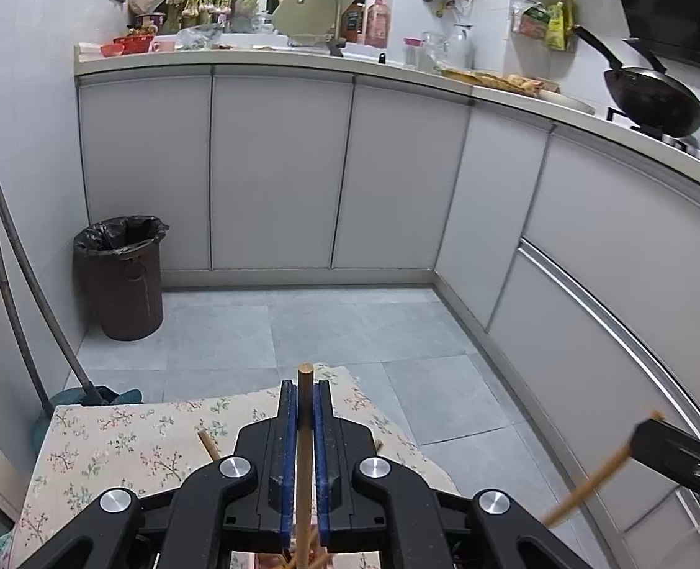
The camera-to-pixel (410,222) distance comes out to 130.9 centimeters.
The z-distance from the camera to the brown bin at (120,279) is 85.9 centimeters.
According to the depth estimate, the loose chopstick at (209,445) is 29.2 centimeters from the camera.
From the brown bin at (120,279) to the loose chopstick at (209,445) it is 75.1 centimeters.
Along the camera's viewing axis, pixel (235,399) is 53.5 centimeters out.
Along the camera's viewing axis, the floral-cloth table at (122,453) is 41.3 centimeters out.
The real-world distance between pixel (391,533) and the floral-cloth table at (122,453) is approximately 50.4 centimeters.
